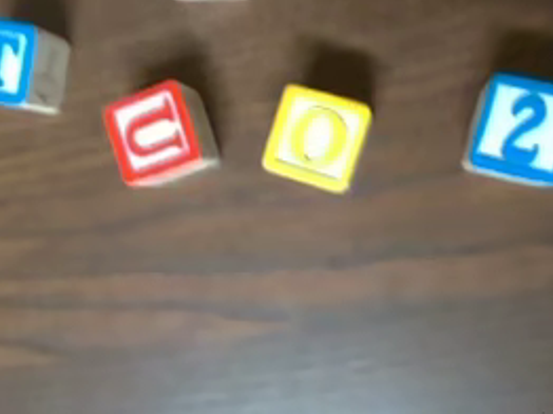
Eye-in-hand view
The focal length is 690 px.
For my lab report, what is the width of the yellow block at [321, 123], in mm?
30 mm
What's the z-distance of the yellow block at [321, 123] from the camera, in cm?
22.9 cm
